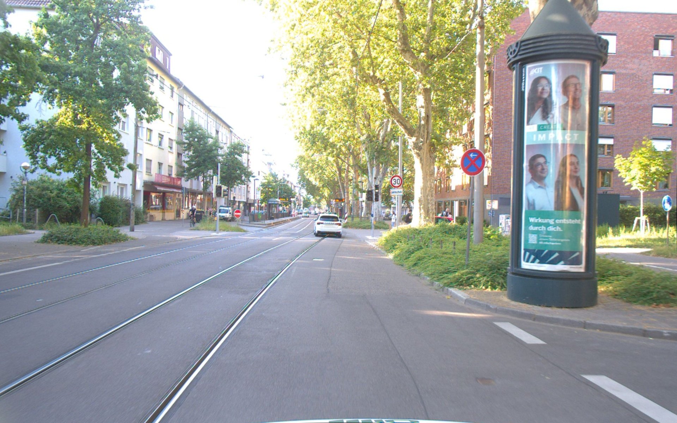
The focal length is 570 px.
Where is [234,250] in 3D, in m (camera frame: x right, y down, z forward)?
(-4.21, 1.54, 21.92)

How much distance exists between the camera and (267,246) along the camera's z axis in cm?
2474

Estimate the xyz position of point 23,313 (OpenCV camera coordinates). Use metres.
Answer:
(-4.65, 1.46, 8.25)

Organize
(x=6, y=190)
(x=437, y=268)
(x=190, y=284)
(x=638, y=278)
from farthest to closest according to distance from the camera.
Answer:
(x=6, y=190)
(x=437, y=268)
(x=190, y=284)
(x=638, y=278)

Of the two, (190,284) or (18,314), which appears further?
(190,284)

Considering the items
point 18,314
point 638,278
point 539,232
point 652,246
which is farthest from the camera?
point 652,246

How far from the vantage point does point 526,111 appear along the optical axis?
9.87 metres

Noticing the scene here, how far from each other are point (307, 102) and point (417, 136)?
5750 mm

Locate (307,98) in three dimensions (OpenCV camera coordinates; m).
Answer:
(-1.85, -5.24, 28.61)

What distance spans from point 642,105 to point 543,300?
5413cm

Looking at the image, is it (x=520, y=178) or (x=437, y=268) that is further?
(x=437, y=268)

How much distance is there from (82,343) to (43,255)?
15603mm

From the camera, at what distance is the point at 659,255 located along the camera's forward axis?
21464mm

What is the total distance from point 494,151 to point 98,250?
4171cm

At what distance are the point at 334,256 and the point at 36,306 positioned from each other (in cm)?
1205

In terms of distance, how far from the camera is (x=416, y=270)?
15741 mm

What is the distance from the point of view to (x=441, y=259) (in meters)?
14.0

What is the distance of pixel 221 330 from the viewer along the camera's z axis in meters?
7.27

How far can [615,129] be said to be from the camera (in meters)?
55.7

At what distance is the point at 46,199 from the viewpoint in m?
34.5

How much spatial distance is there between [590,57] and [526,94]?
1162mm

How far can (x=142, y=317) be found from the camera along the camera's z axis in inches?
321

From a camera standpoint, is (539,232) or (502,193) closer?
(539,232)
